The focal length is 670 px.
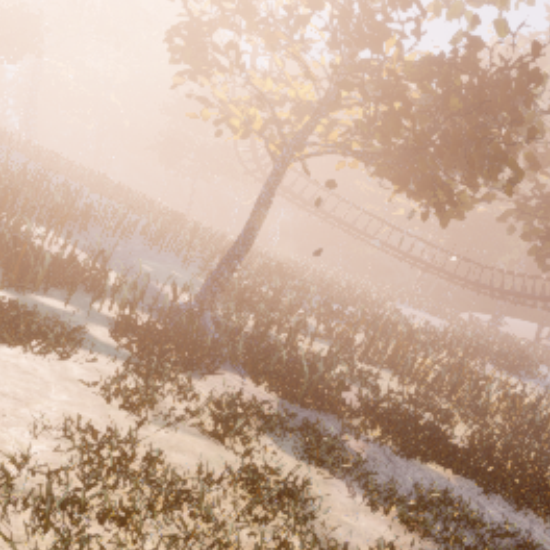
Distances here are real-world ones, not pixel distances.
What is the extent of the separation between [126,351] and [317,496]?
19.2 feet

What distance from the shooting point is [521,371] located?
42680mm

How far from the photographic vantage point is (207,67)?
2023 centimetres

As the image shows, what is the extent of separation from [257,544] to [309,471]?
10.9ft

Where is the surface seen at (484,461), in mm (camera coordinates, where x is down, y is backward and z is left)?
(4438, -15043, -4958)

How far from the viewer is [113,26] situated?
53.9m

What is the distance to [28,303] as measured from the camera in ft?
47.2

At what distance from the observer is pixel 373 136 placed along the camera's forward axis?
1802 cm

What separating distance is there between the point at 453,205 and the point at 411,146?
89.9 inches

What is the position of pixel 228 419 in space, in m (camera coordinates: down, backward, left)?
(2.60, -11.57, 0.80)

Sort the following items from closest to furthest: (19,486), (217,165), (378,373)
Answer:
(19,486) < (378,373) < (217,165)

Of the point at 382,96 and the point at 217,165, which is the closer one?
the point at 382,96

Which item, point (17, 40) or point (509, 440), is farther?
point (17, 40)

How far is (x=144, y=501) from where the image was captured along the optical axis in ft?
24.1

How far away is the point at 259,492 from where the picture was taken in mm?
8709

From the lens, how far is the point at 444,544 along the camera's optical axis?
9.61m

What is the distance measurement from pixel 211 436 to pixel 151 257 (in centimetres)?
1611

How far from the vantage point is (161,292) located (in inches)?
827

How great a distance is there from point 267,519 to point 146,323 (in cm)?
808

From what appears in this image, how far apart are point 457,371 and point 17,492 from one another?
22.1m

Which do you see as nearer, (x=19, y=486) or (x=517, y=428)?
(x=19, y=486)

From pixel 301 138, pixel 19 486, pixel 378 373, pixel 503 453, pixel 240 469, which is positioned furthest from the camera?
pixel 378 373

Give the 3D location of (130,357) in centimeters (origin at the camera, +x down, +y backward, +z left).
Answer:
(168, -1310, 280)
